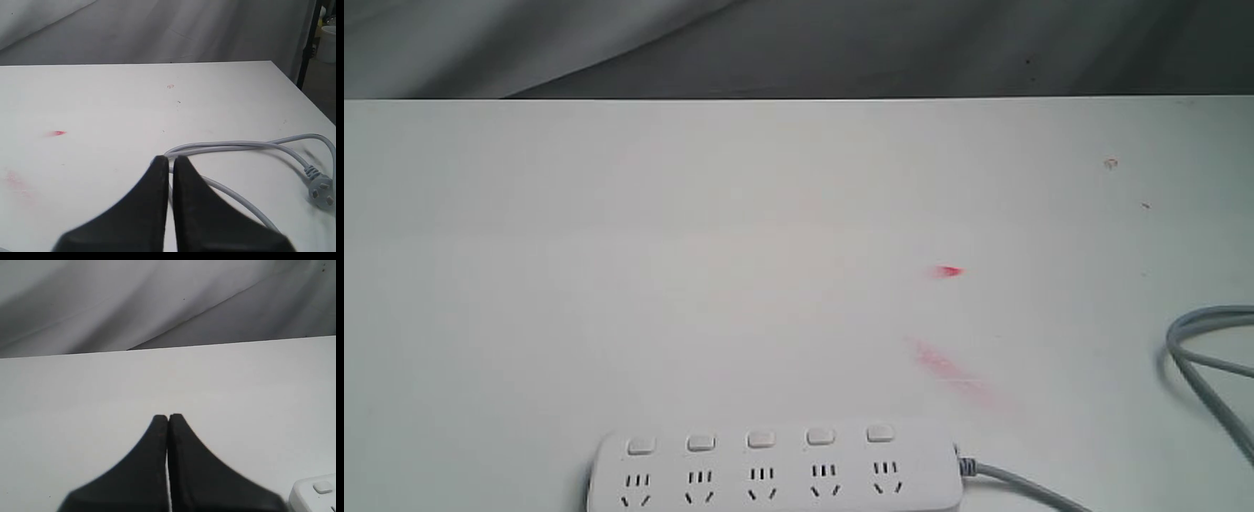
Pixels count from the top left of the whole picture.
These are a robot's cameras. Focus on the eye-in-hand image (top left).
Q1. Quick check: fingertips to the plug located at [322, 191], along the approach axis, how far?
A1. It's 155 mm.

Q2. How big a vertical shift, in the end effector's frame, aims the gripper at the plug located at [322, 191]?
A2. I'd say 120 mm down.

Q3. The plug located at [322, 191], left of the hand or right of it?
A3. Hmm, right.

